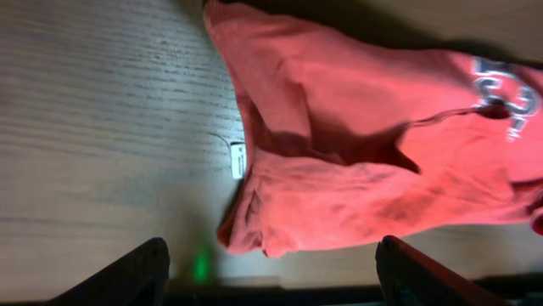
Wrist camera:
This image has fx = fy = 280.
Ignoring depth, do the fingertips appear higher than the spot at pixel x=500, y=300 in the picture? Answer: yes
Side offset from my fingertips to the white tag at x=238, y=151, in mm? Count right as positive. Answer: -24
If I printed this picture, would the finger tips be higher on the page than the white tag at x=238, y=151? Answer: no
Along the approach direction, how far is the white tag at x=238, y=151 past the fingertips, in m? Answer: 0.103
